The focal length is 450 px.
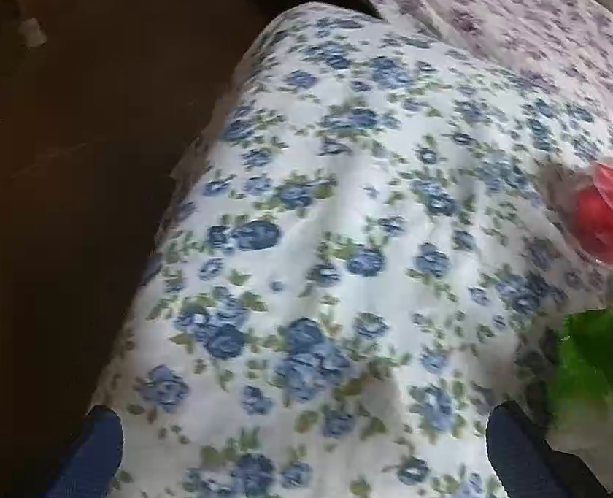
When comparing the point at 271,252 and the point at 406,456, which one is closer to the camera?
the point at 406,456

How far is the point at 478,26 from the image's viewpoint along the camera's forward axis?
59.7cm

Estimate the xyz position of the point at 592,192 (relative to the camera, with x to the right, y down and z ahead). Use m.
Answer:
(0.134, -0.029, 0.179)

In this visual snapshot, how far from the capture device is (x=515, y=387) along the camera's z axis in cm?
15.0

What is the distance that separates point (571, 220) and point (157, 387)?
200 mm

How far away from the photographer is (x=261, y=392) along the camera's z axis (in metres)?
0.14

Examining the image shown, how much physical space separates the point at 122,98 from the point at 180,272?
88.9 centimetres

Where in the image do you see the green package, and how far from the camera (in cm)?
(603, 377), 13.3 cm

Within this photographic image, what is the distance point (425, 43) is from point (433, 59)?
17mm

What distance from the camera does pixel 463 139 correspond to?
0.21m

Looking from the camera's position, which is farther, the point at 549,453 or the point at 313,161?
the point at 313,161

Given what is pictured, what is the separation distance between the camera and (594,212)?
18.0 cm

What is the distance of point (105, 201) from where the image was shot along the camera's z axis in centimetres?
76.7

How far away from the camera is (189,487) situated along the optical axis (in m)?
0.12

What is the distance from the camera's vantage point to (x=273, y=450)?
0.420ft

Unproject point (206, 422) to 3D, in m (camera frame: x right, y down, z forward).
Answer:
(-0.031, 0.053, 0.128)

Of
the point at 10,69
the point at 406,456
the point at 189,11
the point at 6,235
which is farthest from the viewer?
the point at 189,11

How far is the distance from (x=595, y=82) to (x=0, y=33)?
4.737 ft

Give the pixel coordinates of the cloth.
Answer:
[340, 290]
